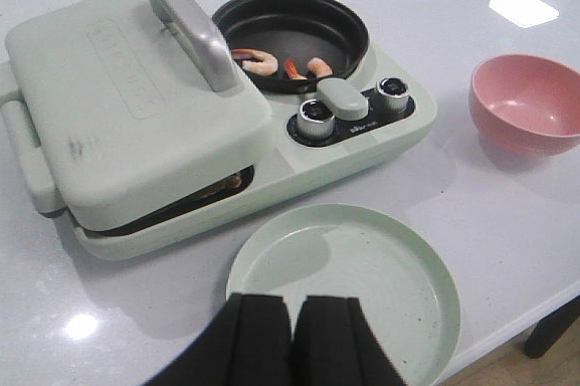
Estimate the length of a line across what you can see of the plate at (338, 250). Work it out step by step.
True size ≈ 18.2 cm
Edge pixels: (258, 229), (458, 334)
Size in pixels = √((458 - 258)² + (334 - 229)²) = 226 px
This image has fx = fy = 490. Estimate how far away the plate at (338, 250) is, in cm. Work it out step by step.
Depth = focal length · true size / size in pixels = 490 · 18.2 / 226 = 39.5 cm
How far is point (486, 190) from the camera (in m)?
0.500
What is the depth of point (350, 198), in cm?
48.2
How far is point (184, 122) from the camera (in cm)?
36.9
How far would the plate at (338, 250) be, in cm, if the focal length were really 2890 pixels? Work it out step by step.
Depth = focal length · true size / size in pixels = 2890 · 18.2 / 226 = 232.7 cm
